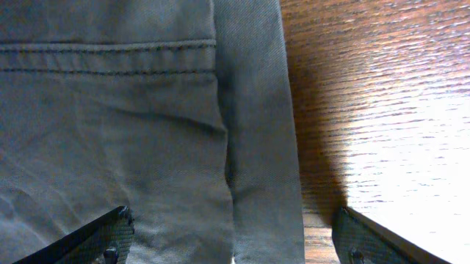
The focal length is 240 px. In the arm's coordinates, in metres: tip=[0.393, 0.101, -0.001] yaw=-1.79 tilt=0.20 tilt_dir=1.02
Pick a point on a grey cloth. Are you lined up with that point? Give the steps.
Grey cloth: at (147, 124)
Going straight down, the gripper lands at: (236, 204)
Offset right in the picture: about -0.036 m
Offset up in the picture: about 0.035 m
Picture right, in the arm's axes = (cos(yaw), sin(yaw)) = (cos(-1.79), sin(-1.79)) = (-0.217, -0.976)
Picture up, in the arm's axes = (-sin(yaw), cos(yaw)) = (0.976, -0.217)
Move = offset right * picture right + offset up * picture up = -0.036 * (-0.217, -0.976) + 0.035 * (0.976, -0.217) = (0.042, 0.028) m
Target = tip + move = (0.393, 0.101) + (0.042, 0.028) = (0.435, 0.129) m
Distance to move = sqrt(0.042^2 + 0.028^2) = 0.050 m
Lined up (within 0.02 m)? 0.050 >= 0.02, so no
